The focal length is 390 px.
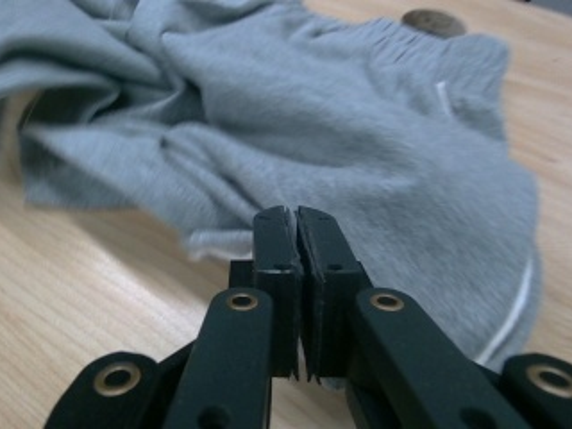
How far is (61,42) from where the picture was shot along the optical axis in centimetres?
17.4

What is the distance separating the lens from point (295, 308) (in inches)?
3.10

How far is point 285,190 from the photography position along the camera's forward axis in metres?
0.16

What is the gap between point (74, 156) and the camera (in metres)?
0.17

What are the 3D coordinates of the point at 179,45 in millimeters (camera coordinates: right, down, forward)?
(-55, -88, 197)

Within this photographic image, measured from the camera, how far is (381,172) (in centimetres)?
16.5

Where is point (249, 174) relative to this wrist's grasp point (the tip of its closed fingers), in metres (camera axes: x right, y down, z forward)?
(-0.016, -0.024, 0.053)

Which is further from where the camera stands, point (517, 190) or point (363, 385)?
point (517, 190)

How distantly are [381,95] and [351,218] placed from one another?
10.2cm

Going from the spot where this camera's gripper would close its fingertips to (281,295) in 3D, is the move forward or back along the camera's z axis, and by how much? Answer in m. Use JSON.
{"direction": "back", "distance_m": 0.035}

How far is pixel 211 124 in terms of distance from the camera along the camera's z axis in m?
0.19

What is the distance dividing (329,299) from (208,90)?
0.14 meters

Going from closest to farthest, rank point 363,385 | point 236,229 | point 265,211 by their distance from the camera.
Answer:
point 363,385 → point 265,211 → point 236,229

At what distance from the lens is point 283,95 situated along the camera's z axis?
0.18m

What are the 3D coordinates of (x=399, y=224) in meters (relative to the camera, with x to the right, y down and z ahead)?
(0.043, 0.004, 0.153)

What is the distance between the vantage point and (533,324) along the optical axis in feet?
0.52

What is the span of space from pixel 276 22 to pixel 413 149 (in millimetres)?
141

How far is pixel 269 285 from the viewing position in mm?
77

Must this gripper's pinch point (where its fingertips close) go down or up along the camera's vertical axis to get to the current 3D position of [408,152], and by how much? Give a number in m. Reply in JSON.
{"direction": "up", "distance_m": 0.032}

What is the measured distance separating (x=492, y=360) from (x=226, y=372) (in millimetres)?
107

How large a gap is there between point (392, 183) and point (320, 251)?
0.269 ft

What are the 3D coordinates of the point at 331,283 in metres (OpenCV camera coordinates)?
(0.009, 0.013, 0.076)

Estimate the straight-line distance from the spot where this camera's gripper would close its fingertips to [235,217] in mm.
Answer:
57

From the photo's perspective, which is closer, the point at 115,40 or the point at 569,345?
the point at 569,345

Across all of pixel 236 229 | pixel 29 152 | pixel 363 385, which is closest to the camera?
pixel 363 385

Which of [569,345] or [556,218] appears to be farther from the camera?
[556,218]

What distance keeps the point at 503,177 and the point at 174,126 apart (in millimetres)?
158
